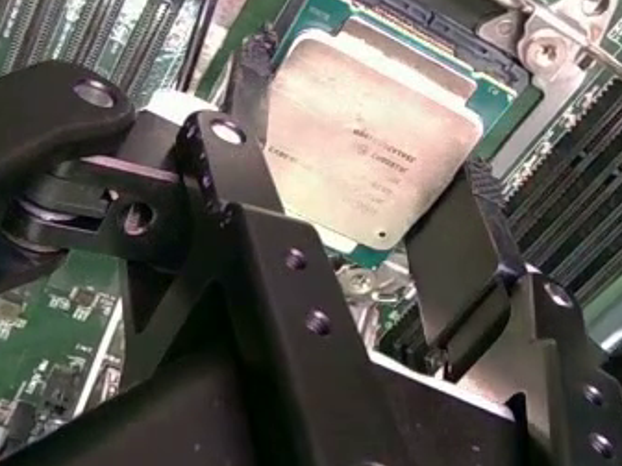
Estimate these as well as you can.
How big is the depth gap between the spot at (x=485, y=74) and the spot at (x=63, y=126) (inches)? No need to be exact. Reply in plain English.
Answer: Around 2 in, I think.
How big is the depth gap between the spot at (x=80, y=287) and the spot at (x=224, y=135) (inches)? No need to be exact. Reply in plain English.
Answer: Around 3 in, I think.
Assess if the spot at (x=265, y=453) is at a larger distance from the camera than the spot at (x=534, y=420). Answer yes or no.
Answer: No
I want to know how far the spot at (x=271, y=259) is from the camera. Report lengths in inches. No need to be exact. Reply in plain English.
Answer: Roughly 3 in from the viewpoint.
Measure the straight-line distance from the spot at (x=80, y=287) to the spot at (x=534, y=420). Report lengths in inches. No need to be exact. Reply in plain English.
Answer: They're about 5 in apart.
